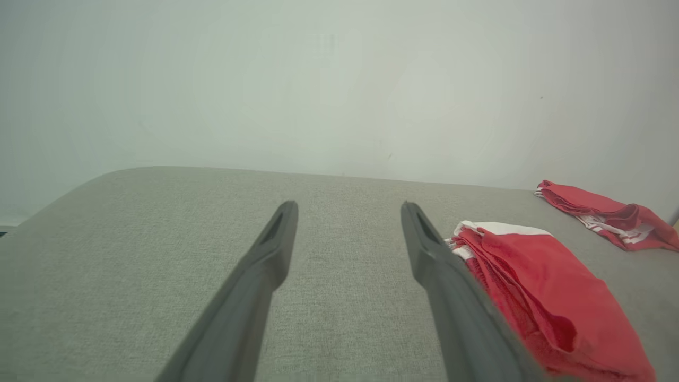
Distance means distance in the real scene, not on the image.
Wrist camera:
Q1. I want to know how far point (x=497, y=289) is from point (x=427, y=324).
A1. 0.069 m

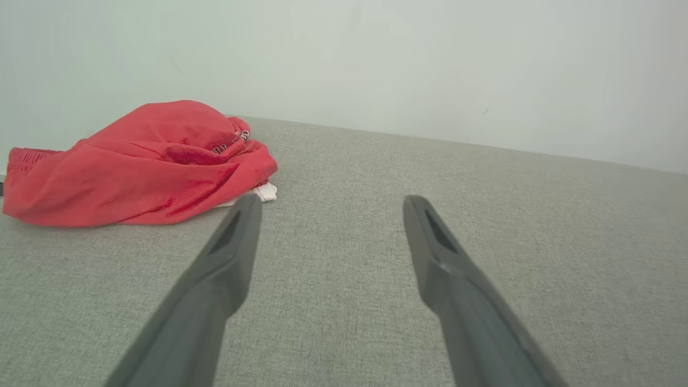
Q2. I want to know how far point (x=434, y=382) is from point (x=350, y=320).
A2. 0.060 m

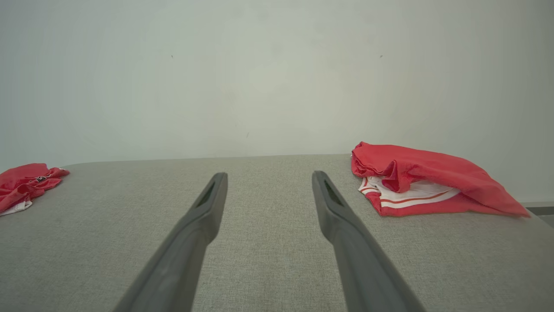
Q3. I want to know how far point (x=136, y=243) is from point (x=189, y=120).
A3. 0.483 m

